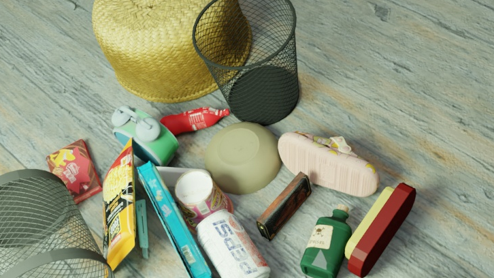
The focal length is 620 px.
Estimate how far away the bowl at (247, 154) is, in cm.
118.8
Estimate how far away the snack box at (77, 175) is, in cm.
128.9
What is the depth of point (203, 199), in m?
1.083
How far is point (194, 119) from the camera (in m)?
1.236
